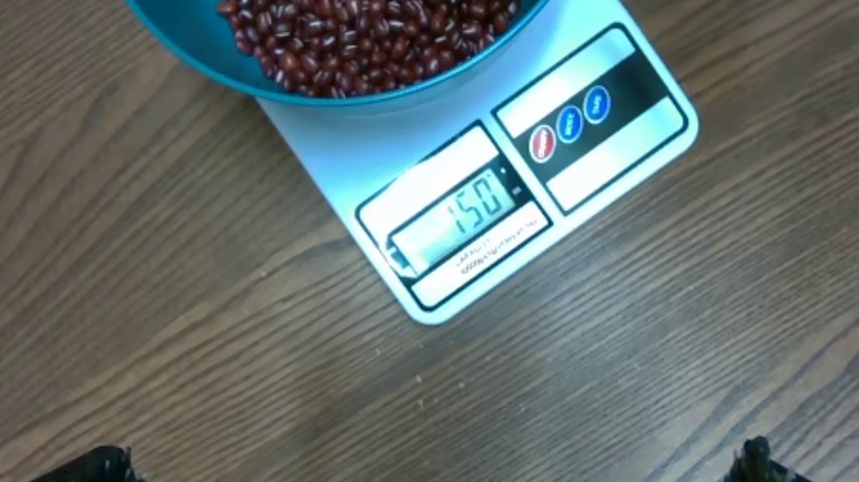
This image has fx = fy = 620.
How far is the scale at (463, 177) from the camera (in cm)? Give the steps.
Actual span ≈ 15.2 cm
Edges: (341, 220), (630, 18)
Span in pixels = √((630 − 341)² + (220 − 18)²) = 353 px
Depth = focal length × actual span ÷ span in pixels = 620 × 15.2 ÷ 353 = 26.7 cm
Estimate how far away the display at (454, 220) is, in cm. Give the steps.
Actual span ≈ 5.2 cm
Edges: (405, 255), (503, 187)
Span in pixels = √((503 − 405)² + (255 − 187)²) = 119 px
Depth = focal length × actual span ÷ span in pixels = 620 × 5.2 ÷ 119 = 27.1 cm
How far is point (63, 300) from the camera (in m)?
0.296
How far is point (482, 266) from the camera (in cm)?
26.8
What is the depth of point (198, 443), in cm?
28.7
